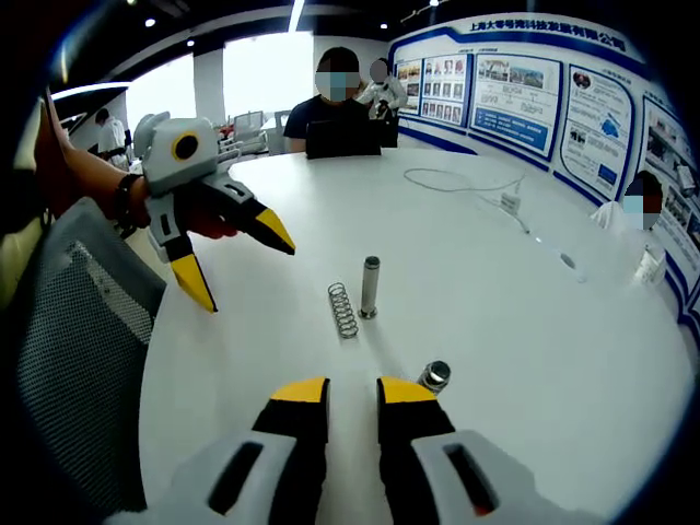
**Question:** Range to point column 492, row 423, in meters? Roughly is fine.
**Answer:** I'd estimate 0.12 m.

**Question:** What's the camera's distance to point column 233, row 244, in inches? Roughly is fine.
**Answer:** Roughly 11 in.

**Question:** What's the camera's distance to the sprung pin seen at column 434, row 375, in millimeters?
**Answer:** Estimated at 97 mm.

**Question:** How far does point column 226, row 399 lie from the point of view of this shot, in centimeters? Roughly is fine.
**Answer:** 13 cm from the camera.

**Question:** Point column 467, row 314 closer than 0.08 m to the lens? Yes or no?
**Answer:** No

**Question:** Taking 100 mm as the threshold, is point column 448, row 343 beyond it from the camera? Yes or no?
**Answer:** Yes

